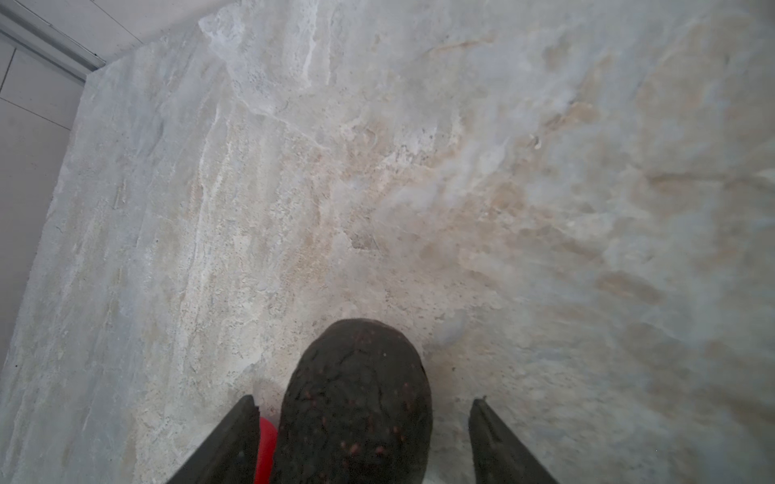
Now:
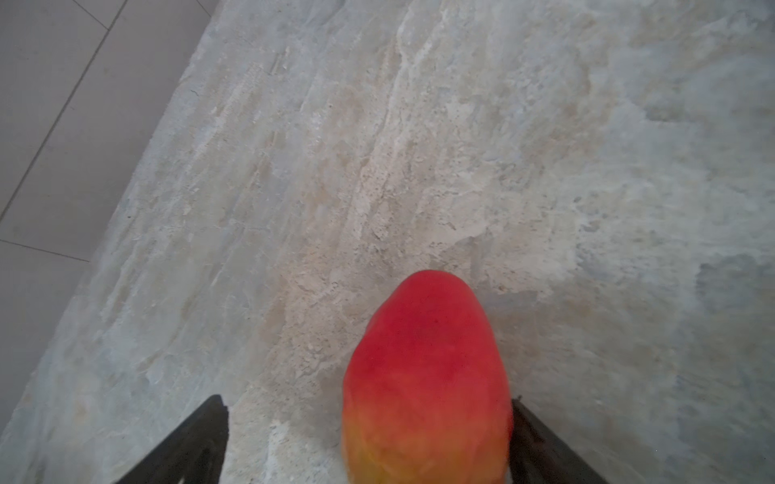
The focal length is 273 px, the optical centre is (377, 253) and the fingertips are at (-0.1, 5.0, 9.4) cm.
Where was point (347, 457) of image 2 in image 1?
out of view
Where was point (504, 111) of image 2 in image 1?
[269, 243]
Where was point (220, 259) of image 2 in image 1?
[88, 402]
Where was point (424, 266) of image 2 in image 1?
[224, 395]
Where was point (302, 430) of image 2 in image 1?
out of view
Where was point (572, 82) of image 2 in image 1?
[309, 214]
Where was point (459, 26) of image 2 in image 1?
[239, 158]
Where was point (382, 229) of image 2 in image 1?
[196, 362]
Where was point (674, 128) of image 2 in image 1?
[367, 254]
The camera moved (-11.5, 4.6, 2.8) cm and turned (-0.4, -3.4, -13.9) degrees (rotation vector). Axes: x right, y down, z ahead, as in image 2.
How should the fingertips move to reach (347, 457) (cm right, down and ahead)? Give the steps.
In image 1: out of view, so can't triangulate
Estimated depth ≈ 7.8 cm
Right of the camera ≈ -0.8 cm
Down from the camera ≈ 5.5 cm
From the fingertips = (right, down, depth) - fingertips = (-0.8, 5.5, 7.8) - (-0.1, 5.0, 9.4) = (-0.7, 0.5, -1.6) cm
Between the fingers? yes
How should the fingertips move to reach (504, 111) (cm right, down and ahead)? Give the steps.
In image 1: (269, 243)
Lens distortion: small
Without the rotation = (269, 243) rotated by (0.4, 3.4, 13.9) degrees = (293, 218)
Parallax in x = 293 - 504 = -211 px
Pixels from centre = 293 - 377 = -84 px
Depth = (focal length × move right - pixels from centre × move ahead) / parallax = (273 × (-11.5) - (-84) × 2.8) / (-211) = (-3139.5 - (-235.2)) / (-211) = -2904.3 / (-211) = 13.8 cm
Right of the camera ≈ 6.4 cm
Down from the camera ≈ -6.7 cm
From the fingertips = (right, down, depth) - fingertips = (6.4, -6.7, 13.8) - (-0.1, 5.0, 9.4) = (6.5, -11.7, 4.4) cm
Between the fingers? no
